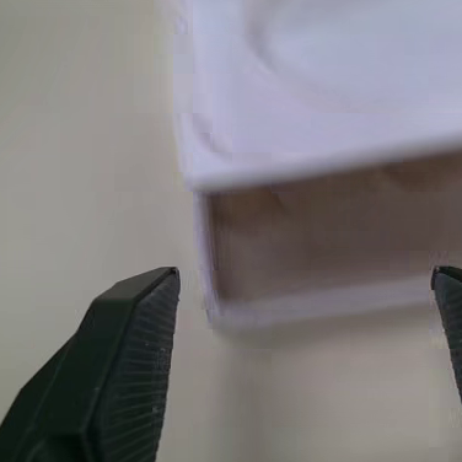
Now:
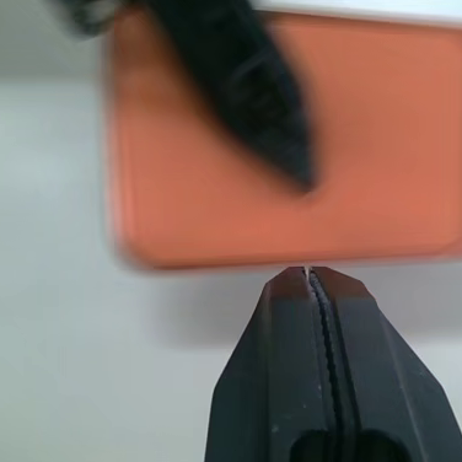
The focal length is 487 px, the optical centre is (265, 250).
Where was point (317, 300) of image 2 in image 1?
on the gripper
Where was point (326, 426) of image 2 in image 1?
on the gripper
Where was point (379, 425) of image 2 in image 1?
on the gripper
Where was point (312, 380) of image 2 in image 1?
on the gripper
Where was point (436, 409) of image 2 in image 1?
on the gripper
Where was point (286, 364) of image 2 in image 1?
on the gripper
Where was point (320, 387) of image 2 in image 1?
on the gripper
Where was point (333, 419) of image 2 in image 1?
on the gripper
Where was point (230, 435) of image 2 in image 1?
on the gripper
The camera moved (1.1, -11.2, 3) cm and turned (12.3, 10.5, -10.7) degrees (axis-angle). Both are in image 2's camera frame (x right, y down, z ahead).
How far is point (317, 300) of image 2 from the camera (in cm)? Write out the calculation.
Match in image 1: it moves with the camera, so can't triangulate
Depth by eye ≈ 8.0 cm
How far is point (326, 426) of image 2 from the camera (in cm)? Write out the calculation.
Match in image 1: it moves with the camera, so can't triangulate
Depth by eye ≈ 5.9 cm
